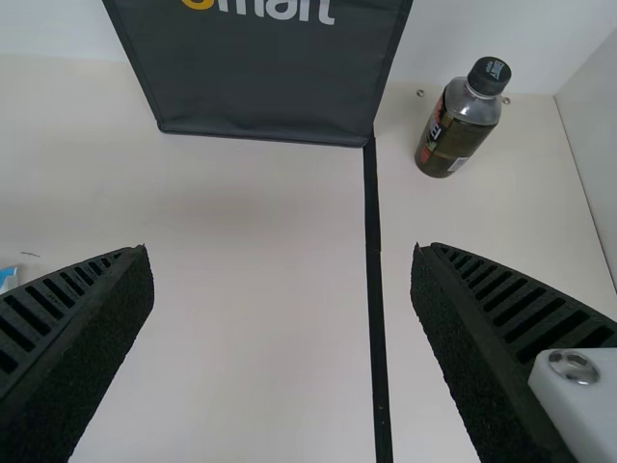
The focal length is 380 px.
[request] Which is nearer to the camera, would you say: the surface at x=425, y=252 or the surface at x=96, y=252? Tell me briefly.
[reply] It's the surface at x=425, y=252.
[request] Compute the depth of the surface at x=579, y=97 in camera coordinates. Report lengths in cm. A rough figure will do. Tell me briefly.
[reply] I'd estimate 56 cm.
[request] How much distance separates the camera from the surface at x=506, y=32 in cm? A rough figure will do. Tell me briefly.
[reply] Around 52 cm.
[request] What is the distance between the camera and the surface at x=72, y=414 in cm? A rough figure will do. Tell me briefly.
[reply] Roughly 7 cm.
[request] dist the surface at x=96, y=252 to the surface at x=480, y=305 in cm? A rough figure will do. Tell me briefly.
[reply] roughly 47 cm
